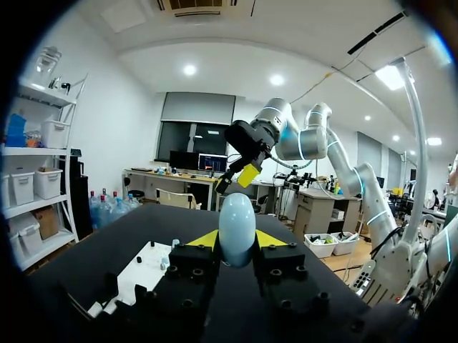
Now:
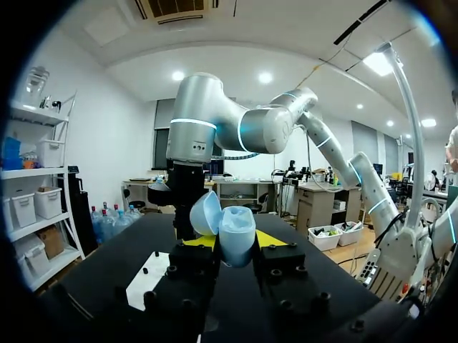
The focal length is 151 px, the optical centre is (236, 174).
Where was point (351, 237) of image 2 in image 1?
[346, 247]
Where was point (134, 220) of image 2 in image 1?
[131, 209]
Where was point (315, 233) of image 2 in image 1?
[311, 240]
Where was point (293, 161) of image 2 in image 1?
[296, 166]
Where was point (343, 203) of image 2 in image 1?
[342, 212]
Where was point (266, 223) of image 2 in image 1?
[266, 223]
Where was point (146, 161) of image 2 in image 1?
[149, 152]
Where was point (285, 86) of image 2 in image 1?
[295, 91]
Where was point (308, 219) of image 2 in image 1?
[306, 225]
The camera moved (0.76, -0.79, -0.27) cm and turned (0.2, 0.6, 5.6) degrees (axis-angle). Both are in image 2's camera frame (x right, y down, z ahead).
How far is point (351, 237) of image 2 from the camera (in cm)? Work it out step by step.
In image 1: (346, 247)
Lens distortion: too large to triangulate
Depth by eye ≈ 132.6 cm
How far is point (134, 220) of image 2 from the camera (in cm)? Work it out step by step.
In image 1: (131, 209)
Lens distortion: too large to triangulate
Depth by eye ≈ 142.2 cm
